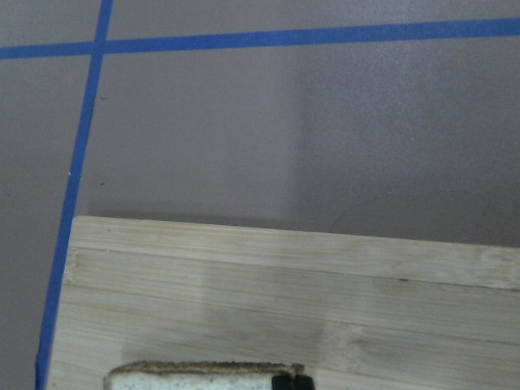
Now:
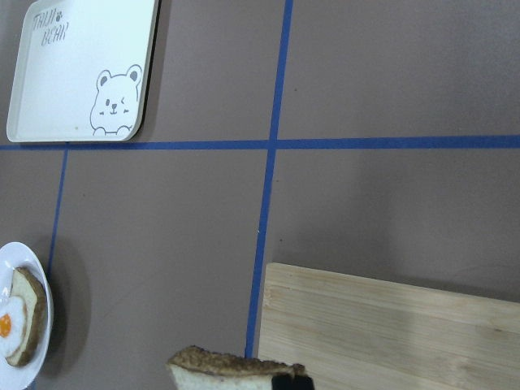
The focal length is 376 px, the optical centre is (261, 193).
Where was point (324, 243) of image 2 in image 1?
[165, 182]
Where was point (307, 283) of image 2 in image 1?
[133, 239]
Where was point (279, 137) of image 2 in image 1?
[108, 38]
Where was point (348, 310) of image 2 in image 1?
[192, 275]
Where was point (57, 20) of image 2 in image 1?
out of view
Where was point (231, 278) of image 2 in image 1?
[23, 247]
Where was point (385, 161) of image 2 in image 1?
[253, 63]
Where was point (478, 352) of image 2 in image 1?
[376, 315]
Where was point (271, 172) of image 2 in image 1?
[95, 87]
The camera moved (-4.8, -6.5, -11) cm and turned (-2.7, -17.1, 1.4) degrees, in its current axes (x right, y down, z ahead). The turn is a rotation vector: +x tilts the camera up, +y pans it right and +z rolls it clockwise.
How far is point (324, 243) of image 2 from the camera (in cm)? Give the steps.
In image 1: (165, 182)
Lens distortion: small
Without the rotation = (165, 182) rotated by (2.7, 17.1, -1.4) degrees = (279, 166)
Disparity in y = 166 - 243 = -77 px
Pixels from centre = 166 - 193 = -27 px
Depth = (focal length * move down - pixels from centre * move ahead) / disparity = (376 * (-6.5) - (-27) * (-11)) / (-77) = (-2444 - 297) / (-77) = -2741 / (-77) = 35.6 cm
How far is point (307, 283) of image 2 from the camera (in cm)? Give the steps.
In image 1: (133, 239)
Lens distortion: small
Without the rotation = (133, 239) rotated by (2.7, 17.1, -1.4) degrees = (251, 221)
Disparity in y = 221 - 283 = -62 px
Pixels from centre = 221 - 193 = 28 px
Depth = (focal length * move down - pixels from centre * move ahead) / disparity = (376 * (-6.5) - 28 * (-11)) / (-62) = (-2444 - (-308)) / (-62) = -2136 / (-62) = 34.5 cm
